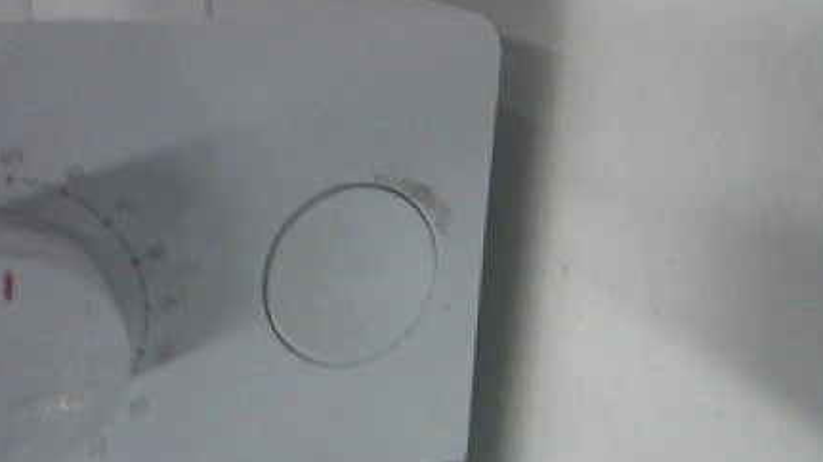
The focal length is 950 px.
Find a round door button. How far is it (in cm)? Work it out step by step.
Location: (352, 273)
Edge pixels: (330, 368), (367, 182)
Span in the image = sqrt((367 - 330)^2 + (368 - 182)^2) = 190 px
Real span: about 3.7 cm
Depth = focal length * real span / span in the image = 950 * 3.7 / 190 = 18.5 cm
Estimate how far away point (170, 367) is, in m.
0.172
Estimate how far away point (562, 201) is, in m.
0.190
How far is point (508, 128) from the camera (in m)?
0.206
